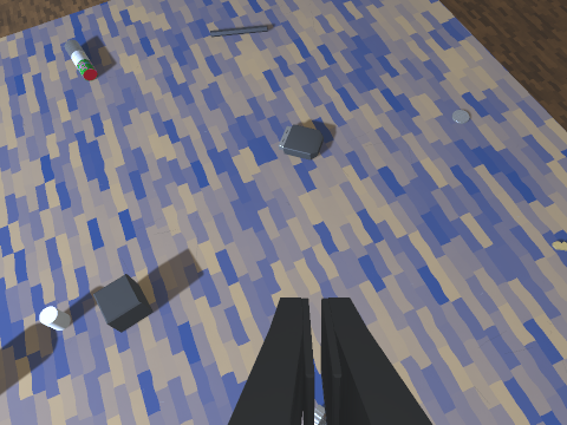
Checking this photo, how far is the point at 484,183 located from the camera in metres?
0.450

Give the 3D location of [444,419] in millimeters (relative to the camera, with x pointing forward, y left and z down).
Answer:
(354, -128, 164)

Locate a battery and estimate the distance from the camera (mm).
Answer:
(80, 60), 561 mm

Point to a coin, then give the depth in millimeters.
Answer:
[461,116], 489 millimeters

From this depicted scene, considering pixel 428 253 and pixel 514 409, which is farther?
pixel 428 253

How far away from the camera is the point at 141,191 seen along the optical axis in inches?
18.99

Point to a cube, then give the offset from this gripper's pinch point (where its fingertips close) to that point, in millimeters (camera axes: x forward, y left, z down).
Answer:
[123,303], offset (270, 146, 46)

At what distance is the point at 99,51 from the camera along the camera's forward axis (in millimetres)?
593

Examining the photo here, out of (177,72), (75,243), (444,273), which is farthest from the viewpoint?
(177,72)

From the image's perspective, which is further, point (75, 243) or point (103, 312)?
point (75, 243)

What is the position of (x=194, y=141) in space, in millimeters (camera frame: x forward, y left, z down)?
(508, 100, -80)

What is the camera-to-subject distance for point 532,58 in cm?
131.8

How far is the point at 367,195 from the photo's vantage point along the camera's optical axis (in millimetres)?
455

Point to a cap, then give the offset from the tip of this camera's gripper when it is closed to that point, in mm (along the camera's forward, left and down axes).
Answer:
[54,318], offset (279, 209, 60)

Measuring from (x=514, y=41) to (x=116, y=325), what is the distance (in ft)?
4.663

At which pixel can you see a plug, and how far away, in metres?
[301,142], 0.480 metres

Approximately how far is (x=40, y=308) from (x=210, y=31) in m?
0.384

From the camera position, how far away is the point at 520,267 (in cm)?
40.6

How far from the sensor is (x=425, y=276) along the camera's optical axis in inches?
16.14

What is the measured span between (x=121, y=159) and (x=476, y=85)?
16.17 inches

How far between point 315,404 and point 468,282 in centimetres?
17.2

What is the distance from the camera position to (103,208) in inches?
18.77
